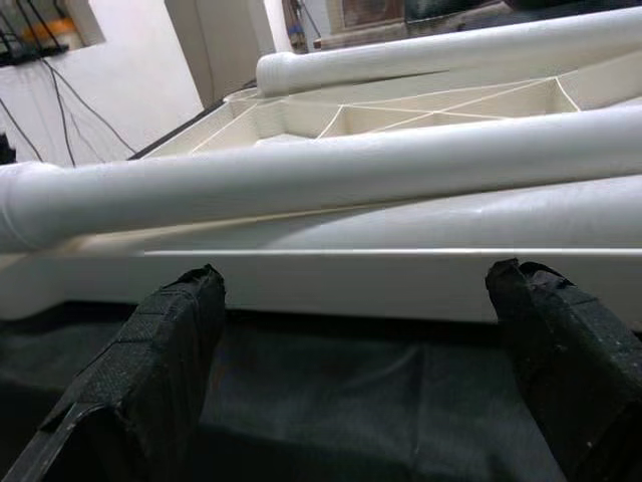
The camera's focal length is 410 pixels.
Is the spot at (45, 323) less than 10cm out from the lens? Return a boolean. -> False
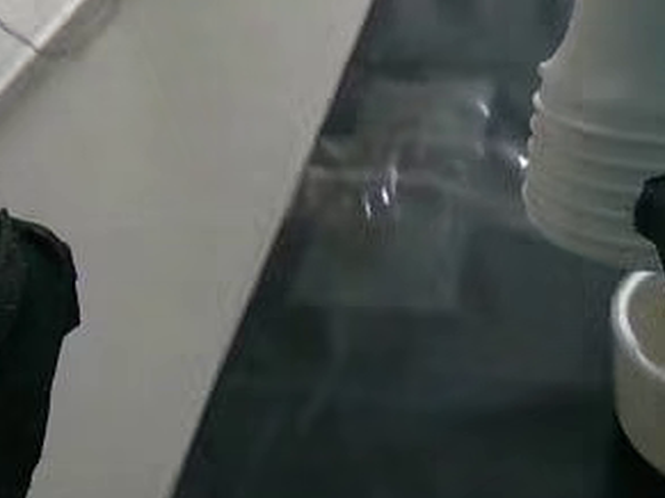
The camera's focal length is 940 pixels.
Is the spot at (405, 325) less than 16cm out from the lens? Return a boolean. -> False
